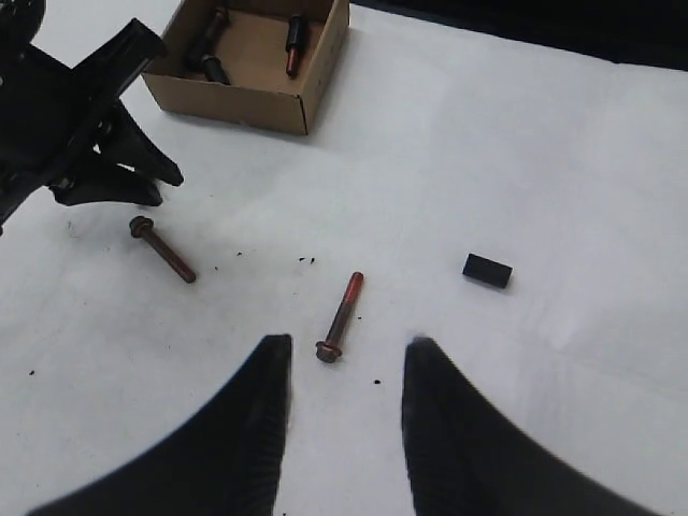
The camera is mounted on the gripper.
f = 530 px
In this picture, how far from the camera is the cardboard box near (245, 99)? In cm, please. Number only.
46.0

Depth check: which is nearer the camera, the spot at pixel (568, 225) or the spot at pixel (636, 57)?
spot at pixel (568, 225)

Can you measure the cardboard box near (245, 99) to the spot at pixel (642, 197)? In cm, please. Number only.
34.6

